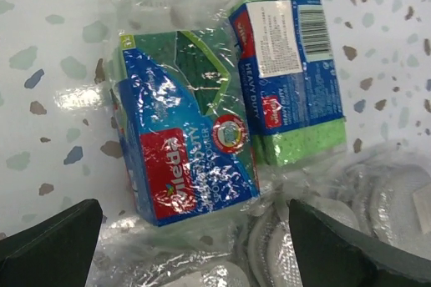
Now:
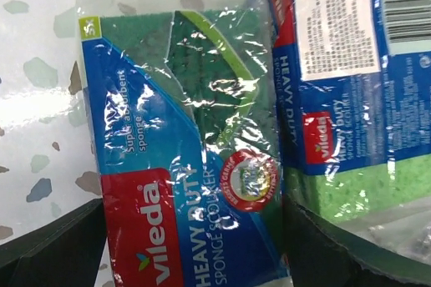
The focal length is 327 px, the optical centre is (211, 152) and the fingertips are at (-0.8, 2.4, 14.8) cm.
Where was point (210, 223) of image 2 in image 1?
[208, 161]
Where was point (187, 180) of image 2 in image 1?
[192, 135]
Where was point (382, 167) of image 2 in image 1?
[308, 128]
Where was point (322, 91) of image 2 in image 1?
[272, 83]
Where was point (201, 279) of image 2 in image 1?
[206, 199]
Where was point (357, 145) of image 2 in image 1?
[293, 115]
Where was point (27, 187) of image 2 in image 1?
[64, 153]
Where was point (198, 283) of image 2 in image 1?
[204, 201]
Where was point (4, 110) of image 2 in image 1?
[46, 95]
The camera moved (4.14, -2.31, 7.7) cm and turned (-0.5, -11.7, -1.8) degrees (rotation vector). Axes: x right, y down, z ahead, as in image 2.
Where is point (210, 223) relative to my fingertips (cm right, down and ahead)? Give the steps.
Match in image 1: (208, 161)
Lens distortion: small
Without the rotation = (208, 161) rotated by (0.5, 11.7, 1.8) degrees = (275, 159)
Shift in x = 275 − 210 = 65 px
Pixels from centre = 275 − 211 = 64 px
Depth = (focal length × move right − pixels from centre × move ahead) / shift = (327 × 4.14 − 64 × 7.7) / 65 = (1353.78 − 492.8) / 65 = 860.98 / 65 = 13.2 cm
Right of the camera = (x − centre x) × depth / focal length = (210 − 211) × 13.2 / 327 = 0.0 cm
Down from the camera = (y − centre y) × depth / focal length = (223 − 152) × 13.2 / 327 = 2.9 cm
Offset = (right, down, depth) − fingertips = (0.0, 2.9, 13.2) − (-0.8, 2.4, 14.8) = (0.8, 0.5, -1.6) cm
Is that point where the fingertips would close? yes
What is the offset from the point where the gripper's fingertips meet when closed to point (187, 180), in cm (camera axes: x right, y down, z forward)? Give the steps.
Match in image 1: (192, 135)
Lens distortion: small
Without the rotation = (192, 135) rotated by (0.5, 11.7, 1.8) degrees = (260, 132)
Shift in x = 260 − 187 = 73 px
Pixels from centre = 260 − 211 = 49 px
Depth = (focal length × move right − pixels from centre × move ahead) / shift = (327 × 4.14 − 49 × 7.7) / 73 = (1353.78 − 377.3) / 73 = 976.48 / 73 = 13.4 cm
Right of the camera = (x − centre x) × depth / focal length = (187 − 211) × 13.4 / 327 = -1.0 cm
Down from the camera = (y − centre y) × depth / focal length = (180 − 152) × 13.4 / 327 = 1.1 cm
Offset = (right, down, depth) − fingertips = (-1.0, 1.1, 13.4) − (-0.8, 2.4, 14.8) = (-0.2, -1.3, -1.4) cm
Is that point where the fingertips would close? no
